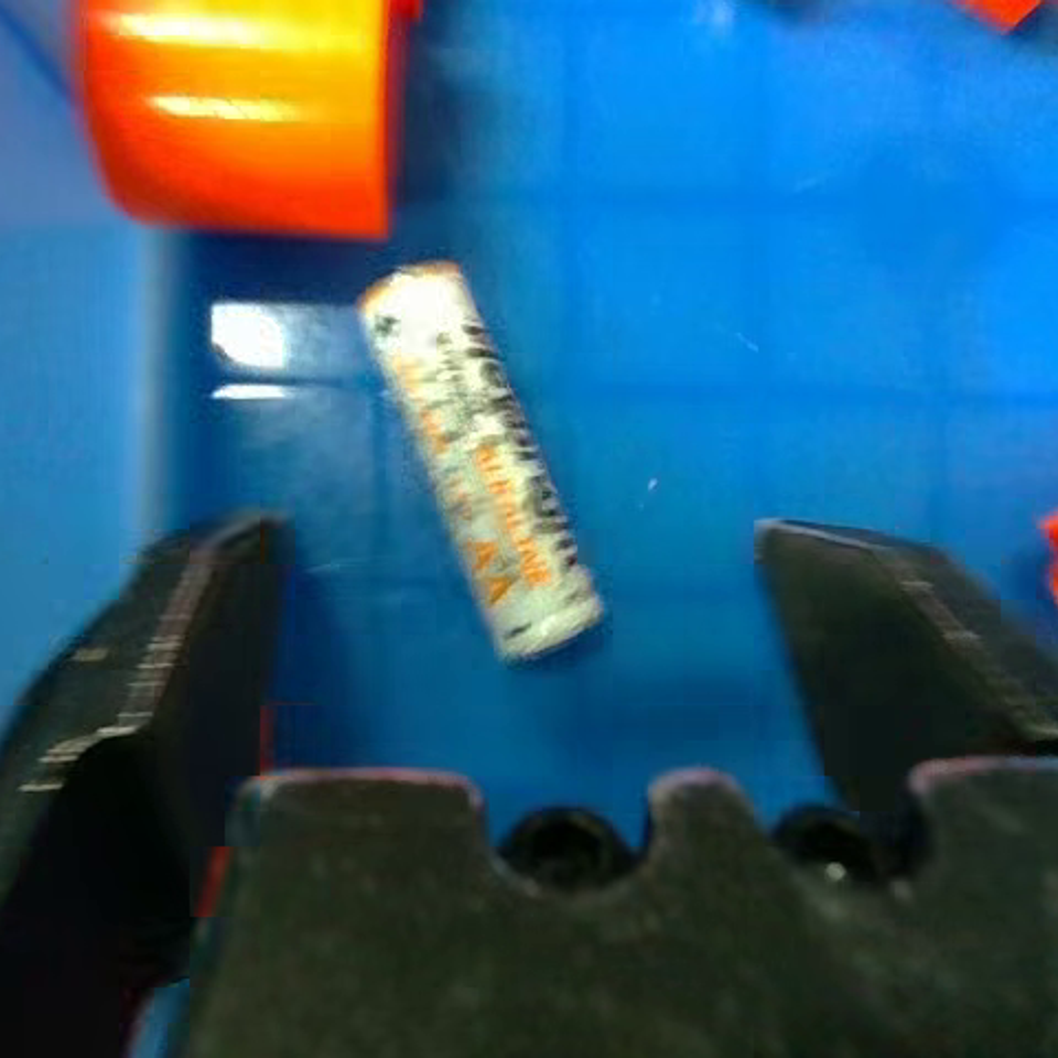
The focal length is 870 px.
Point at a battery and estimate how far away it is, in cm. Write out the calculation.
Pixel: (435, 353)
Opposite edges: (401, 269), (557, 645)
Size in the image = √((557 - 401)² + (645 - 269)²) = 407 px
Actual size ≈ 5.1 cm
Distance from the camera = focal length × actual size / size in the image = 870 × 5.1 / 407 = 10.9 cm
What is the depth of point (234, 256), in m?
0.112
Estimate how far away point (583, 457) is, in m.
0.115
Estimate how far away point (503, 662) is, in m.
0.112
